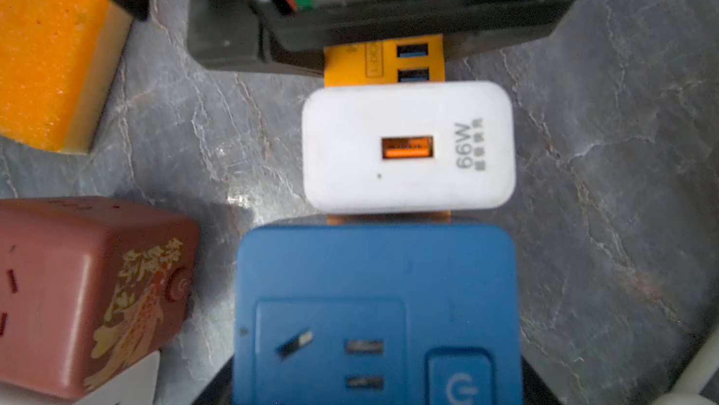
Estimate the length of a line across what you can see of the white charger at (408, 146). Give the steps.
Physical size ≈ 4.8 cm
Opposite edges: (303, 151), (513, 143)
Size in pixels = sqrt((513 - 303)^2 + (151 - 143)^2) = 210 px
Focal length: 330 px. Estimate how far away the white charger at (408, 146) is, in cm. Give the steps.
Depth = focal length * physical size / size in pixels = 330 * 4.8 / 210 = 7.5 cm
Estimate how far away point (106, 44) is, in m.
0.162
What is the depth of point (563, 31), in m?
0.152
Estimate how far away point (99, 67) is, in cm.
16.1
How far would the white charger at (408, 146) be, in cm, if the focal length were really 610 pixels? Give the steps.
Depth = focal length * physical size / size in pixels = 610 * 4.8 / 210 = 13.9 cm
